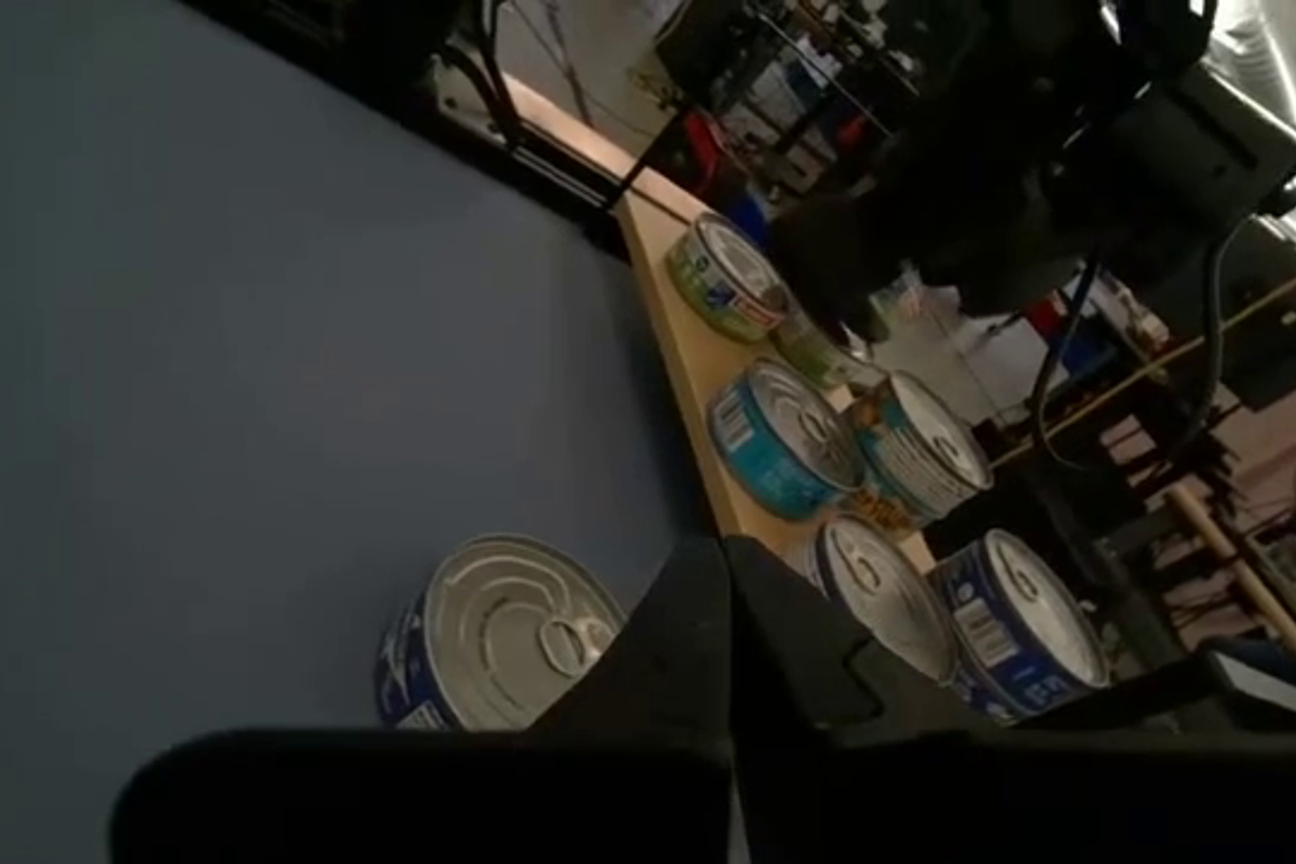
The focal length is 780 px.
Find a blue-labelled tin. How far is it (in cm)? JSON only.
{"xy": [783, 440], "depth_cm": 36.9}
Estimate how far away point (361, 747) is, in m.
0.04
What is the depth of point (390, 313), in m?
0.35
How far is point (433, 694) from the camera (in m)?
0.22
